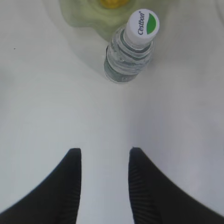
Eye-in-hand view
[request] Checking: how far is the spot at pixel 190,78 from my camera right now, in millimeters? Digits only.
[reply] 413
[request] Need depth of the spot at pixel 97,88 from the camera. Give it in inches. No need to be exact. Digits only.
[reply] 16
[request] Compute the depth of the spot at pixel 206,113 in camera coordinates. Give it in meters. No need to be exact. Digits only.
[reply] 0.41
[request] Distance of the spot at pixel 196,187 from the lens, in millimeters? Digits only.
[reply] 403
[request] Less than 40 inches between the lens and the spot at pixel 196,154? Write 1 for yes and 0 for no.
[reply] 1
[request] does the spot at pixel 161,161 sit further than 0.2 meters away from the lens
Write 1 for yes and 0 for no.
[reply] 1
